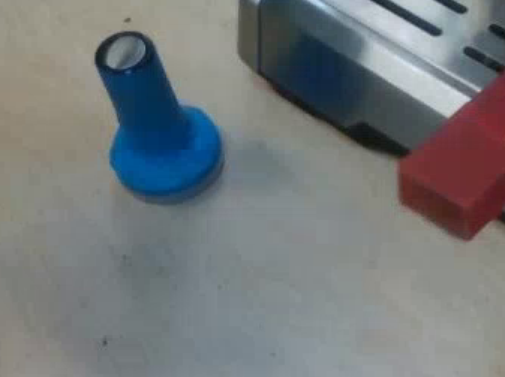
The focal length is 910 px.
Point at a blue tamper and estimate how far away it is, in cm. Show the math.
Pixel: (153, 121)
Edge pixels: (94, 56), (197, 191)
Apparent size = √((197 − 94)² + (191 − 56)²) = 170 px
Real size ≈ 7.3 cm
Distance = focal length × real size / apparent size = 910 × 7.3 / 170 = 39.1 cm
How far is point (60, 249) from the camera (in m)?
0.415
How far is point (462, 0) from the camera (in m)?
0.381
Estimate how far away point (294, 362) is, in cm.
37.0
